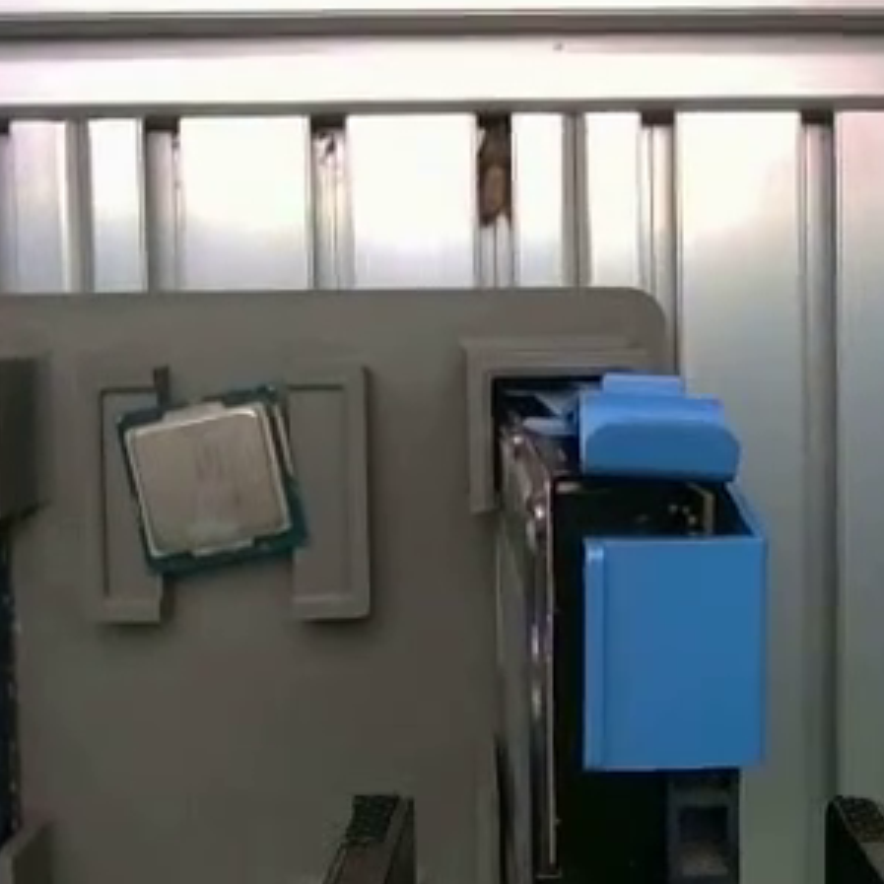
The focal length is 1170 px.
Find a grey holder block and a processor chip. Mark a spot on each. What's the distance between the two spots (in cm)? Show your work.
Grey holder block: pixel (326, 391), depth ≈ 26.8 cm
Processor chip: pixel (214, 480), depth ≈ 26.3 cm
Offset in the image plane ≈ 3.2 cm
Depth offset = 26.8 − 26.3 = 0.5 cm
Straight-line distance = √(offset in the image plane² + depth offset²) = √(3.2² + 0.5²) = 3.2 cm
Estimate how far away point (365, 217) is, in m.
0.28
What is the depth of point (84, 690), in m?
0.28
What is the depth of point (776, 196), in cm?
28.9
